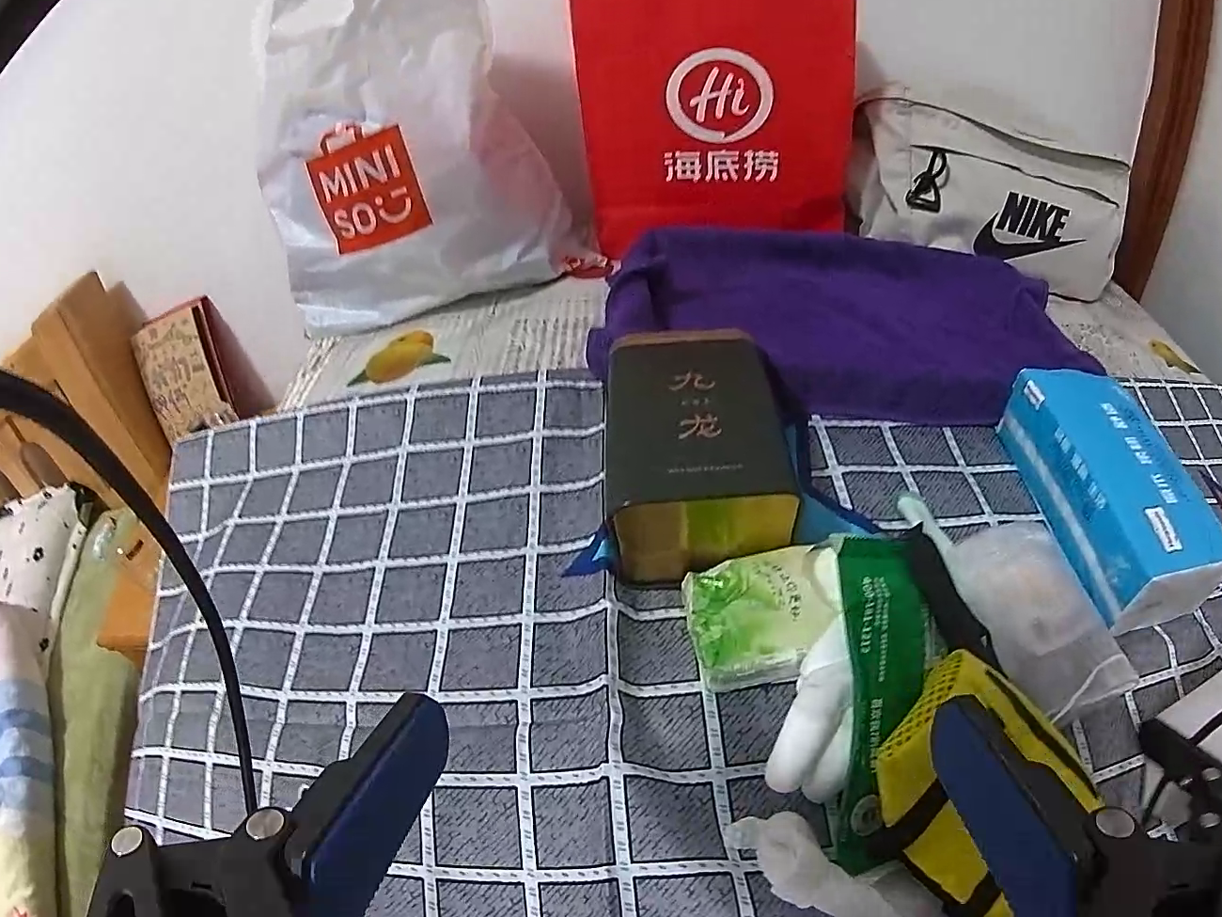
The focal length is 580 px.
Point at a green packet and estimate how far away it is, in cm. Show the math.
Position in the image: (755, 612)
Edges: (752, 556), (776, 681)
Span in the image = √((776 − 752)² + (681 − 556)²) = 127 px
Actual span ≈ 5.3 cm
Depth = focal length × actual span / span in the image = 580 × 5.3 / 127 = 24.2 cm
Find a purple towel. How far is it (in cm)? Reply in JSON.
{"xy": [869, 328], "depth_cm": 40.3}
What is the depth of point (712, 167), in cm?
41.7
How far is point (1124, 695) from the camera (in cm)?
22.5
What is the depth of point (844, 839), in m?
0.181
